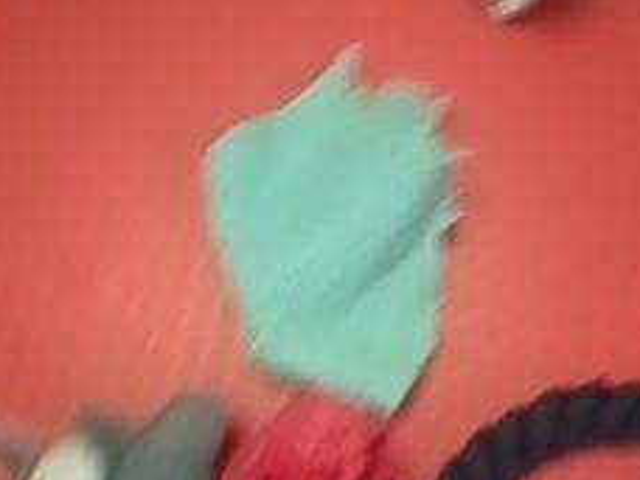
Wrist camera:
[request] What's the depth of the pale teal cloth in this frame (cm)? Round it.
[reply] 26 centimeters
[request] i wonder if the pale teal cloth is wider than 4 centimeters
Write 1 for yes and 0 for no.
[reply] 1
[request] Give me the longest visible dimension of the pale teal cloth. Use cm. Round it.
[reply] 10 centimeters
